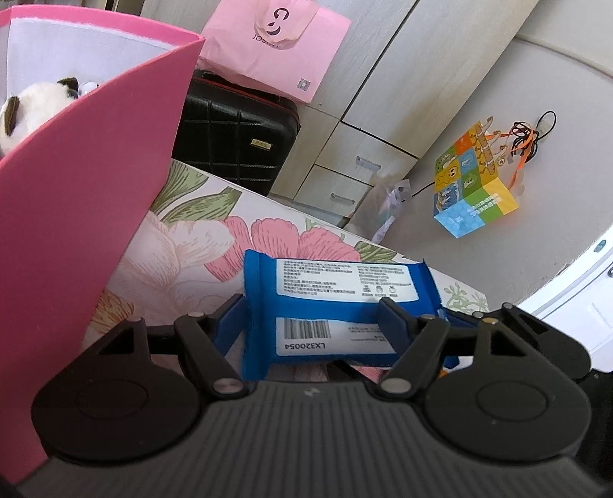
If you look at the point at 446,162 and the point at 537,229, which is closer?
the point at 537,229

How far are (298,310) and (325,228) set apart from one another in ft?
0.342

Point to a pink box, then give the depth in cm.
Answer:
[77,199], 6.9 cm

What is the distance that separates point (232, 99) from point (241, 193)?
485 mm

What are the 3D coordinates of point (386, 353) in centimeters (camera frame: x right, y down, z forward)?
(4.0, 6.1, 13.6)

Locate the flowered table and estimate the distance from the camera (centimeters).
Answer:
(184,244), 16.8 centimeters

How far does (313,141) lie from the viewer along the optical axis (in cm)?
91.1

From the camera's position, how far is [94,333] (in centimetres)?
10.7

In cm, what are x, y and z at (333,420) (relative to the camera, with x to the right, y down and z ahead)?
(0.5, 3.6, 4.8)

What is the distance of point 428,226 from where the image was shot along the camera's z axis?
2.802ft

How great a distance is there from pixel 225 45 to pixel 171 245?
1.908 feet

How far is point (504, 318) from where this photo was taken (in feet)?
0.510

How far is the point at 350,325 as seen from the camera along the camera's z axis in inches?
5.82

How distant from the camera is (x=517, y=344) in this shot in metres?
0.069

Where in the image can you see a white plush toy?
(35, 107)

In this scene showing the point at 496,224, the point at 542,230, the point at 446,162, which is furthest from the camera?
the point at 446,162

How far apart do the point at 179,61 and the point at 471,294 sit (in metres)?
0.358

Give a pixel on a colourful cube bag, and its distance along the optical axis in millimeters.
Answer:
[475, 183], 565 millimeters

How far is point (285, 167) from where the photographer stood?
0.986 meters

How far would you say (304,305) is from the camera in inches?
5.99

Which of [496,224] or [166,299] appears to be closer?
[166,299]
